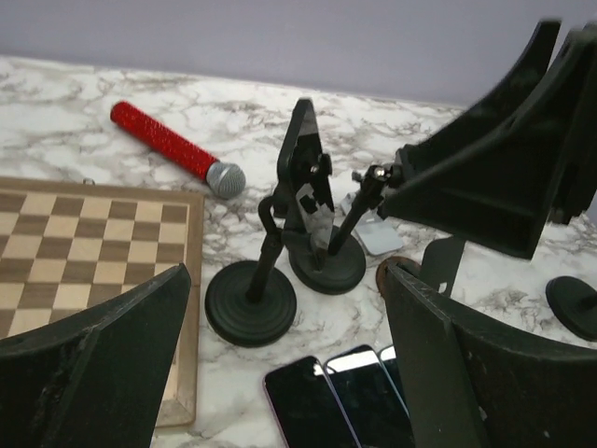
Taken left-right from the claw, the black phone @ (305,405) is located 1 centimetre right.
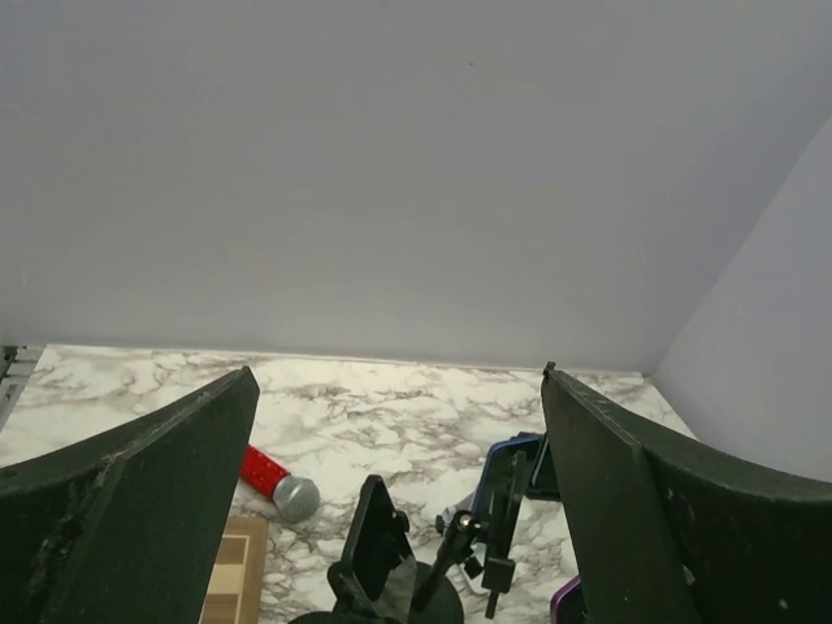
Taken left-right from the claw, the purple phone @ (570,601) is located 14 centimetres right.
